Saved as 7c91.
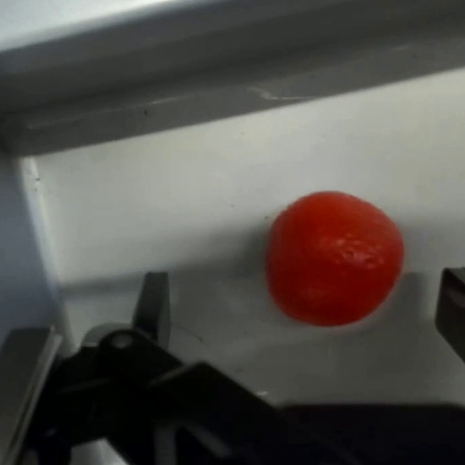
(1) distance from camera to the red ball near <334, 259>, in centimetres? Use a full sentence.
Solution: Along the camera's viewing axis, the red ball near <334, 259> is 15.6 centimetres out.
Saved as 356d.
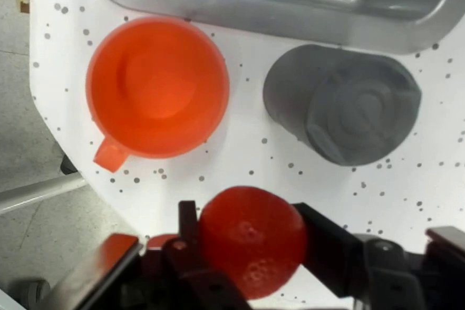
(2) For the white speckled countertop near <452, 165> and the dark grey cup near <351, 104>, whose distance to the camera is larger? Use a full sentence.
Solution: Measured from the camera, the farther of the white speckled countertop near <452, 165> and the dark grey cup near <351, 104> is the white speckled countertop.
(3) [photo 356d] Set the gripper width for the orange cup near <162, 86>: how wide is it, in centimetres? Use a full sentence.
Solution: To fit around the orange cup near <162, 86>, the fingers should spread 5.8 centimetres.
